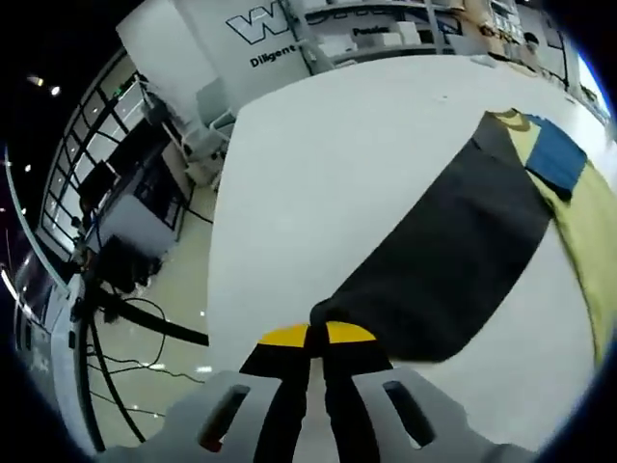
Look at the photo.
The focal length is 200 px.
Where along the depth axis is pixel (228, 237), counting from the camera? 0.239 meters
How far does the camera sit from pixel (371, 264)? 0.152 meters
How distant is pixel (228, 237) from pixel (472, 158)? 0.313 meters
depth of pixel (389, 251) 0.154 meters
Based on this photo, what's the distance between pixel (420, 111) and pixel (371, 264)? 0.299 meters
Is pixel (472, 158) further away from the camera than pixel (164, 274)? nope
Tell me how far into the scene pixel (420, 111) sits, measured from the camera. 0.274 meters
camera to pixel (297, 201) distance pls 0.233 meters
